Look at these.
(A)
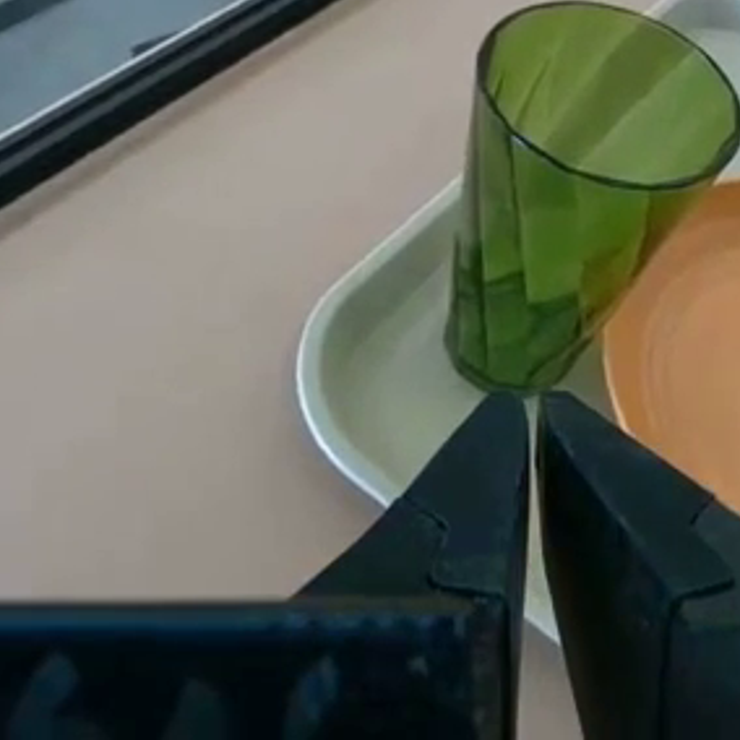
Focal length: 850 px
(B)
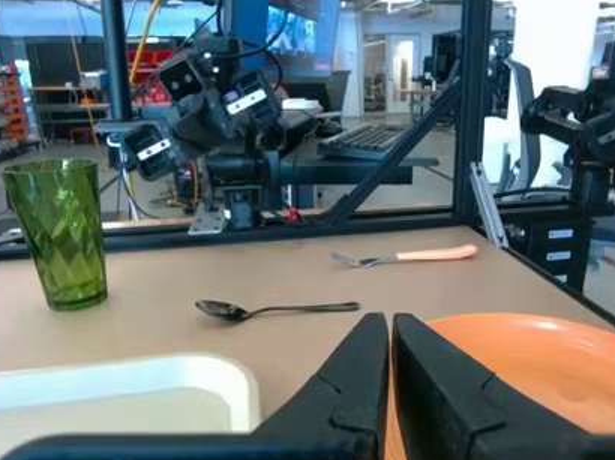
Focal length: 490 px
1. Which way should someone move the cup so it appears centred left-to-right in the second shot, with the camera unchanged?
Right
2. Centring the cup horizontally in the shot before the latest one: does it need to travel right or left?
Left
